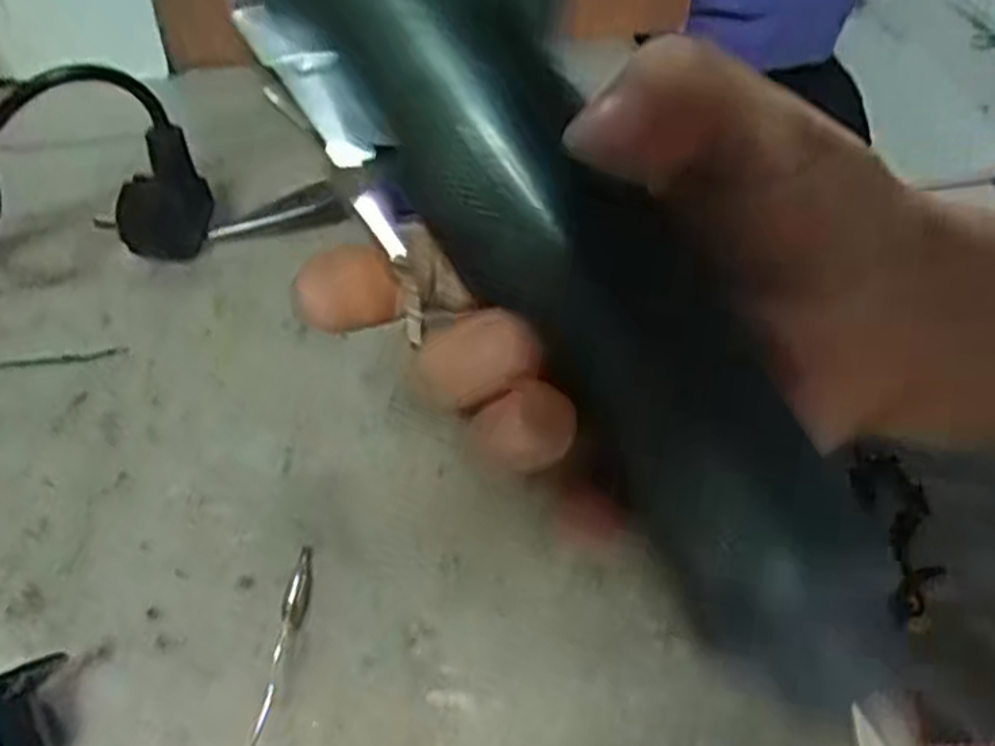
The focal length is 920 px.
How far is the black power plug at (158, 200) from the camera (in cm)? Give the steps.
Edge pixels: (165, 124), (165, 261)
Physical size ≈ 5.5 cm
Apparent size = 261 - 124 = 137 px
Distance = focal length * physical size / apparent size = 920 * 5.5 / 137 = 36.9 cm
